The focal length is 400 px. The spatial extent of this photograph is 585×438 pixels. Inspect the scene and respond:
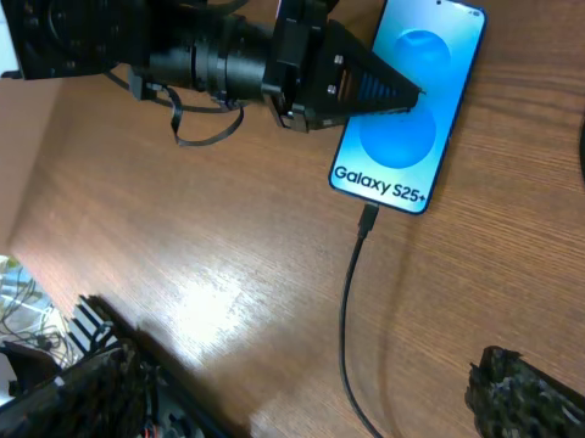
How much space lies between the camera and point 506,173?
0.257 meters

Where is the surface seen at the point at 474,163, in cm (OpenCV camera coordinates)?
(12.8, -3.9, 27.1)

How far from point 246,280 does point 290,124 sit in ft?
0.534

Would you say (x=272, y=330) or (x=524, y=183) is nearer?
(x=524, y=183)

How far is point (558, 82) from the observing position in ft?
0.812

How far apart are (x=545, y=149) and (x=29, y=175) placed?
84.1cm

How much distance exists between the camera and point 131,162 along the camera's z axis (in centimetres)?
55.4

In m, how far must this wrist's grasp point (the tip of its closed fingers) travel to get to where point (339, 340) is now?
0.227

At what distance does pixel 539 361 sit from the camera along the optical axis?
0.227m

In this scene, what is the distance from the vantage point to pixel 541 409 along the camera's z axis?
6.6cm

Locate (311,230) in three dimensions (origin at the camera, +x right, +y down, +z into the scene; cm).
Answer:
(1.7, 1.0, 34.6)

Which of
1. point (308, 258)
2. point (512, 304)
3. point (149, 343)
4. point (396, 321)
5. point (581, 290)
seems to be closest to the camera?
point (581, 290)

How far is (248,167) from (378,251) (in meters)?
0.173

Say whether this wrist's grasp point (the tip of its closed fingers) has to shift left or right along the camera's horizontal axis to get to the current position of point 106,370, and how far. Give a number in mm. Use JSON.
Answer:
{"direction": "left", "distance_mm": 41}

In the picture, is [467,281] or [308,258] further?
[308,258]

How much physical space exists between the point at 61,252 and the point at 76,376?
643mm

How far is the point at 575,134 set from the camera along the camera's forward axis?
0.775 feet

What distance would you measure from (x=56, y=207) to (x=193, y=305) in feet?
1.307

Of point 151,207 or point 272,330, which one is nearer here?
point 272,330

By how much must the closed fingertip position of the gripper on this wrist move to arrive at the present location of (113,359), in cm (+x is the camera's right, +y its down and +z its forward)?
(-4.1, -0.6, -1.2)

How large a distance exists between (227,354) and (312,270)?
0.407ft

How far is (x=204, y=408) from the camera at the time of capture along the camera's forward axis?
385mm

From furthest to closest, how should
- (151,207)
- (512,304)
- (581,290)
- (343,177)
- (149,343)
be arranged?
(151,207) > (149,343) > (343,177) > (512,304) > (581,290)

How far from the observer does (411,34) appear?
0.969 ft

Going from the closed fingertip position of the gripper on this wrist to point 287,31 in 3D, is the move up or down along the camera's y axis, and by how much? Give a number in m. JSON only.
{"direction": "up", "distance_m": 0.149}

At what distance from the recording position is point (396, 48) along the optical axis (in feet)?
0.983

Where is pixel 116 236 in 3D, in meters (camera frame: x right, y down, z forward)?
(-0.236, 0.024, 0.542)
